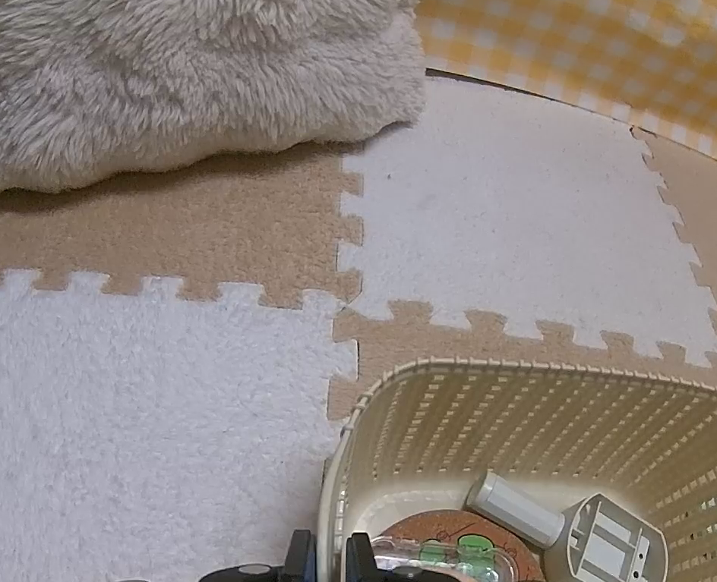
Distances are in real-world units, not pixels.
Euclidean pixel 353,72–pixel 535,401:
24.7 cm.
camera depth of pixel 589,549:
23.6 cm.
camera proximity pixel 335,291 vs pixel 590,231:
Pixel 335,291.
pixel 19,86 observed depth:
27.4 cm.
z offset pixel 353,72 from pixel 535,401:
14.1 cm.
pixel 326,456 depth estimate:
26.6 cm.
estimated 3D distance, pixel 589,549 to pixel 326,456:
13.8 cm.
